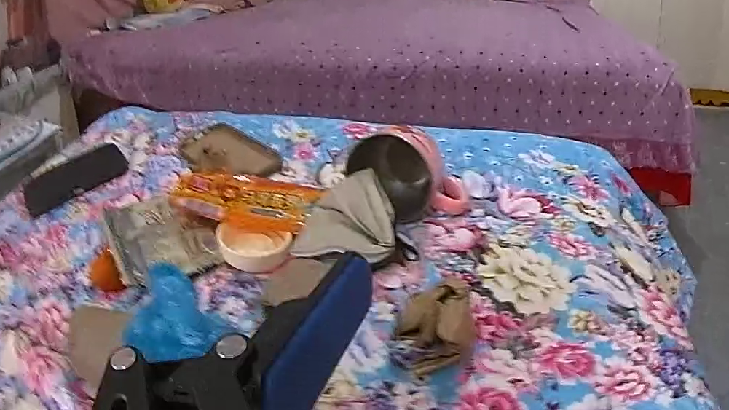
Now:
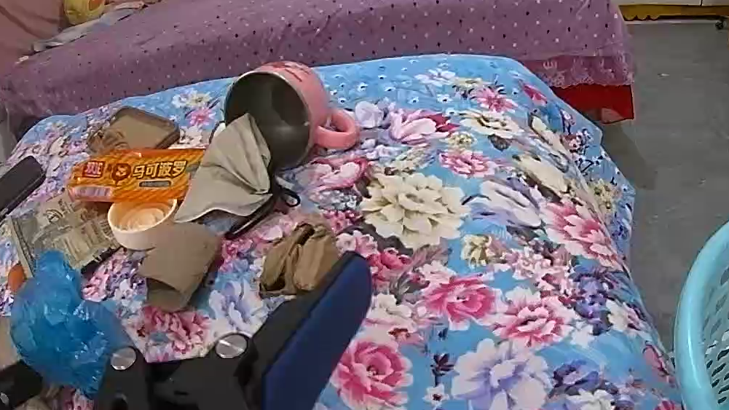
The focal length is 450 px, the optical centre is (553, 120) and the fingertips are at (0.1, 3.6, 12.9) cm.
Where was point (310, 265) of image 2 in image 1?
[451, 321]
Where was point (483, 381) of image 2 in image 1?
out of view
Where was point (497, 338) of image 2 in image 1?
[598, 394]
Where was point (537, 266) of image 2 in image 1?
[630, 340]
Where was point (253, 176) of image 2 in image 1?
[378, 229]
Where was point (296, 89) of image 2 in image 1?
[423, 156]
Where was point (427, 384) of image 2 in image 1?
out of view
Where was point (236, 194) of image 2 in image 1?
[357, 241]
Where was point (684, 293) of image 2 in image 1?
out of view
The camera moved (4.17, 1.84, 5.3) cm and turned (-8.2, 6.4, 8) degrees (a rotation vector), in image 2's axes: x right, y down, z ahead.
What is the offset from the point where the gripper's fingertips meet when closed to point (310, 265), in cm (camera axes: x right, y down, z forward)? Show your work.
In image 1: (451, 321)
Lens distortion: too large to triangulate
Estimated depth ~ 16.9 cm
Right of the camera ~ -10.7 cm
Down from the camera ~ 6.3 cm
Offset = (right, down, depth) - fingertips = (-10.7, 6.3, 16.9) - (0.1, 3.6, 12.9) = (-10.8, 2.7, 4.0) cm
Between the fingers? no
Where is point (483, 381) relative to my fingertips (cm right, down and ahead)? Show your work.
In image 1: out of view, so can't triangulate
Estimated depth ~ 15.5 cm
Right of the camera ~ -2.8 cm
Down from the camera ~ 10.3 cm
Offset = (right, down, depth) - fingertips = (-2.8, 10.3, 15.5) - (0.1, 3.6, 12.9) = (-2.9, 6.7, 2.6) cm
Between the fingers? no
